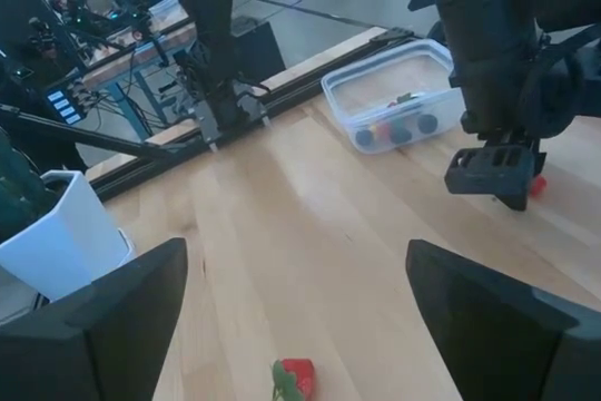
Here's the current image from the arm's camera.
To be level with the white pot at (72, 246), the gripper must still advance 260 millimetres.
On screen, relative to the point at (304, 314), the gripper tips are higher.
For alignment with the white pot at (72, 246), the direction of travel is left.
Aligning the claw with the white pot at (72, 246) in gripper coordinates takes 232 millimetres left and 136 millimetres down.
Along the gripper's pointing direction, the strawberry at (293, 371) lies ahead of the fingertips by 114 millimetres.
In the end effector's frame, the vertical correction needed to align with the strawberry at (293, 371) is 164 millimetres down.
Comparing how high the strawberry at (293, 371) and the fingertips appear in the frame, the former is lower.
